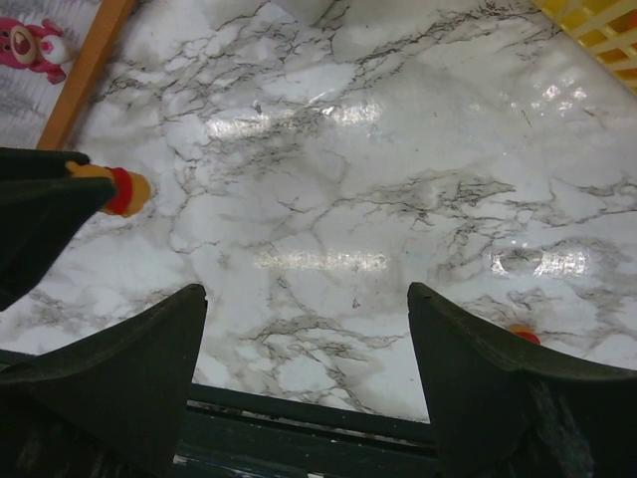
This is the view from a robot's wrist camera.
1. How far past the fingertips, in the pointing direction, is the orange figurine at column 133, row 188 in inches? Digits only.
4.1
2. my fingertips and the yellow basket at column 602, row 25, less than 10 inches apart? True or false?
true
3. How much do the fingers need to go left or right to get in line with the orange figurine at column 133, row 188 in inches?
left by 4.4
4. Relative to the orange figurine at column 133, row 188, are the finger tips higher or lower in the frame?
lower
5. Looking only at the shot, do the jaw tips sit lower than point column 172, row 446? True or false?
false
